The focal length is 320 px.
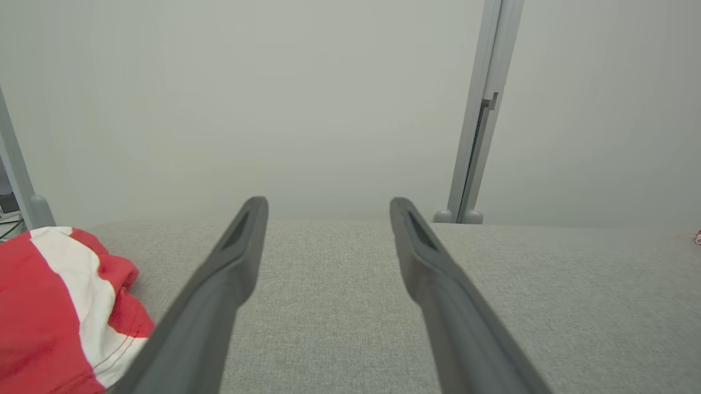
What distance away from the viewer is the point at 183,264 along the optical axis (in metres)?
0.33

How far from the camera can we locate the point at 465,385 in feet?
0.19

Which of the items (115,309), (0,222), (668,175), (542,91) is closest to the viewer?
(115,309)

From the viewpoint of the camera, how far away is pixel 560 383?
0.721ft

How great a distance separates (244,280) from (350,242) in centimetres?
29.8

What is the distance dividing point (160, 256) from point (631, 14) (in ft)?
2.86

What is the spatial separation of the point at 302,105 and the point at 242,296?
1.948 feet

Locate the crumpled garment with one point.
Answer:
(7, 325)

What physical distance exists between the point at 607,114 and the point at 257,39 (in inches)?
28.36

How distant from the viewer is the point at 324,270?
32.3cm

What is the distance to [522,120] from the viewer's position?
657 millimetres

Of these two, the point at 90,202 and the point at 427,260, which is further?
the point at 90,202

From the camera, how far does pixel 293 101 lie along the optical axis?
2.058ft

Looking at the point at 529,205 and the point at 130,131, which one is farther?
the point at 529,205

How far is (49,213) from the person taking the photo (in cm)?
73.2

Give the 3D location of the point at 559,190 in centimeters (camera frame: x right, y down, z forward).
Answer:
(47.2, -1.4, 72.7)

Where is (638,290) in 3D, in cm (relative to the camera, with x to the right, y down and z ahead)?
(28.2, 9.2, 31.3)

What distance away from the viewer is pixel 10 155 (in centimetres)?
66.8
